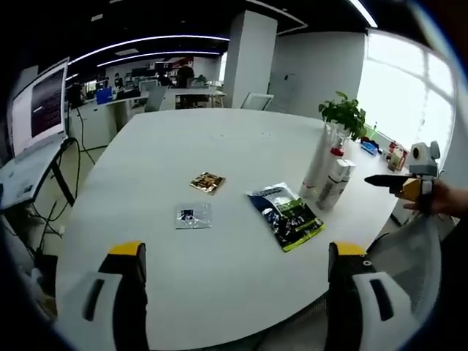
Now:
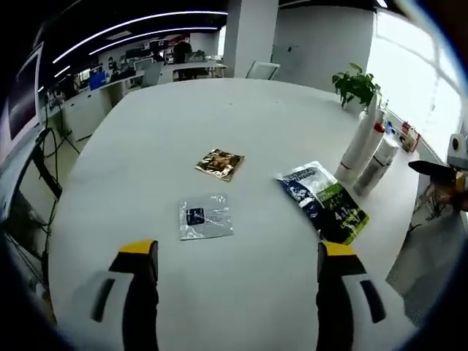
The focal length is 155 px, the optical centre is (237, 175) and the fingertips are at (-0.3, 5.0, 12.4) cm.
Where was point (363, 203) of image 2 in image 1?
[323, 215]
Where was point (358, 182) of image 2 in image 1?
[319, 198]
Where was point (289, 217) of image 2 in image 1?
[254, 223]
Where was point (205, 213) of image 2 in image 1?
[194, 214]
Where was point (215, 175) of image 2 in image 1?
[203, 190]
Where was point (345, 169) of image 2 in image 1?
[307, 187]
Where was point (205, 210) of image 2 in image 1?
[194, 211]
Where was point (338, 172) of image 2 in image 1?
[301, 191]
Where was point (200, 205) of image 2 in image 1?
[191, 208]
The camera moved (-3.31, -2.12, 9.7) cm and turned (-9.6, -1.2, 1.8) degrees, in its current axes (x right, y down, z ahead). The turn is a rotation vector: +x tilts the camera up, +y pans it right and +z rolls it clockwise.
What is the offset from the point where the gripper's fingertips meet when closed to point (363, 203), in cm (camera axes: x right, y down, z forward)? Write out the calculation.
Same point in image 1: (323, 215)
Lens distortion: too large to triangulate
Estimated depth ~ 21.9 cm
Right of the camera ~ 24.4 cm
Down from the camera ~ 5.5 cm
From the fingertips = (right, down, depth) - fingertips = (24.4, 5.5, 21.9) - (-0.3, 5.0, 12.4) = (24.7, 0.5, 9.5) cm
Is that point where the fingertips would close? no
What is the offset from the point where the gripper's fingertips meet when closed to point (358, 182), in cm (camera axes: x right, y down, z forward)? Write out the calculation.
Same point in image 1: (319, 198)
Lens distortion: too large to triangulate
Estimated depth ~ 23.0 cm
Right of the camera ~ 23.5 cm
Down from the camera ~ 1.4 cm
From the fingertips = (right, down, depth) - fingertips = (23.5, 1.4, 23.0) - (-0.3, 5.0, 12.4) = (23.8, -3.6, 10.6) cm
Is that point where the fingertips would close? no
